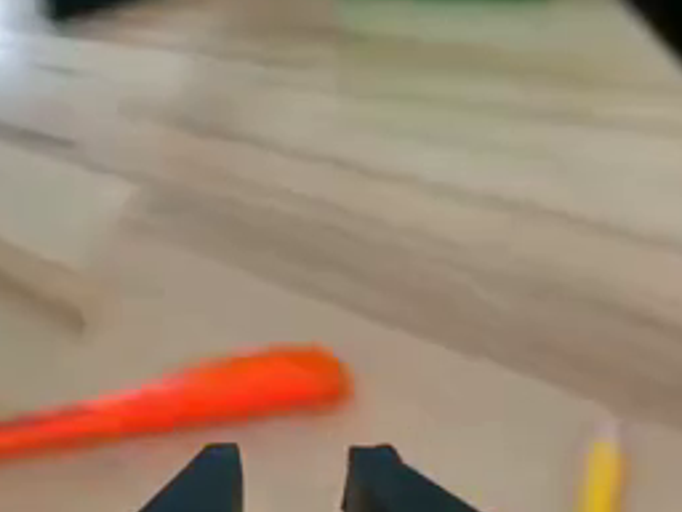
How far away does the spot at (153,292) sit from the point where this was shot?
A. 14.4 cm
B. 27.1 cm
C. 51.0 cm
B
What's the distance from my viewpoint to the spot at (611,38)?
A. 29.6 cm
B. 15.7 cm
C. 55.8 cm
A
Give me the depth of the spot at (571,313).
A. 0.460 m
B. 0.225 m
B
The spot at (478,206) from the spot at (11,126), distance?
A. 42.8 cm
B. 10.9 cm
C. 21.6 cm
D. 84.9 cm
C
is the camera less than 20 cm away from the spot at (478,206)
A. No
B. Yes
A
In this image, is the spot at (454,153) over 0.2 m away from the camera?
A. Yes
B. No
A
